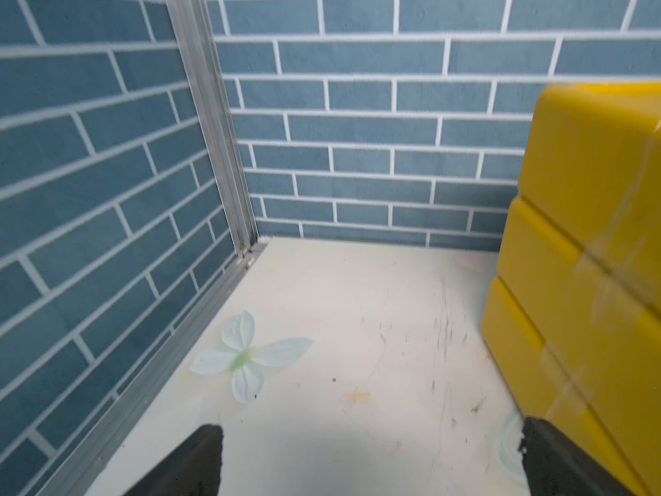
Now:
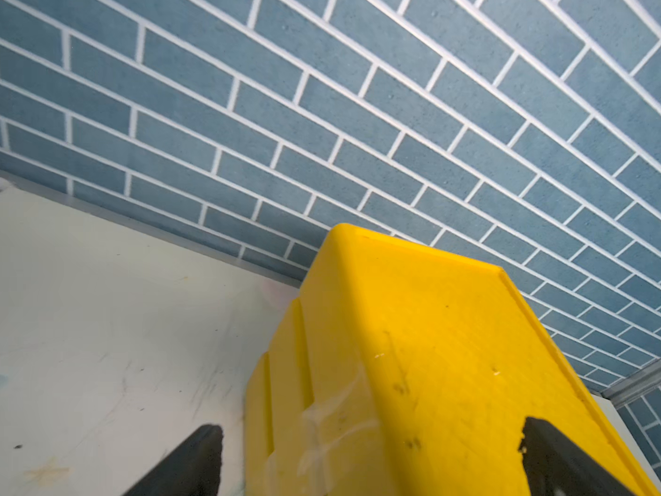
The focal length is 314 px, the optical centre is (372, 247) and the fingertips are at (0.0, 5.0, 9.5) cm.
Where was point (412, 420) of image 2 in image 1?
out of view
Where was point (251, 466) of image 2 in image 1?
[520, 379]
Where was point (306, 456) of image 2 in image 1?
[598, 297]
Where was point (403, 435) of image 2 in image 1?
out of view
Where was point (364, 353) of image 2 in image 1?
[642, 131]
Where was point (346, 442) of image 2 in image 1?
[658, 227]
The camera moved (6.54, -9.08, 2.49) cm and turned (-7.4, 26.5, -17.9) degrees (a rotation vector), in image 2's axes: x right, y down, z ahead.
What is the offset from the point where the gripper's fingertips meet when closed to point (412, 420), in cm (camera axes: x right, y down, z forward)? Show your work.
Same point in image 1: out of view, so can't triangulate
Estimated depth ≈ 13.7 cm
Right of the camera ≈ 1.8 cm
Down from the camera ≈ 7.1 cm
From the fingertips = (right, down, depth) - fingertips = (1.8, 7.1, 13.7) - (0.0, 5.0, 9.5) = (1.8, 2.1, 4.2) cm
Between the fingers? no
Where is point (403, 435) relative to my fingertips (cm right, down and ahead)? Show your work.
Same point in image 1: out of view, so can't triangulate
Estimated depth ≈ 13.1 cm
Right of the camera ≈ 1.3 cm
Down from the camera ≈ 7.3 cm
From the fingertips = (right, down, depth) - fingertips = (1.3, 7.3, 13.1) - (0.0, 5.0, 9.5) = (1.3, 2.3, 3.6) cm
Between the fingers? no
